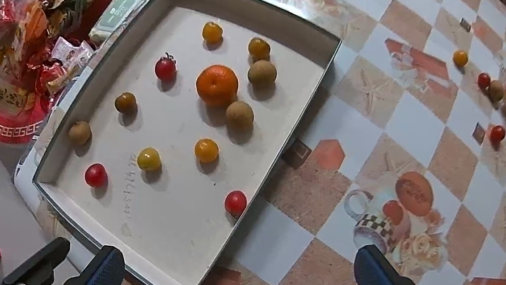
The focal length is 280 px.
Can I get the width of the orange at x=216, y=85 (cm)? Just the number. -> 3.8
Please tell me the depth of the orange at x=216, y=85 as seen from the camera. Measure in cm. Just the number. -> 23.4
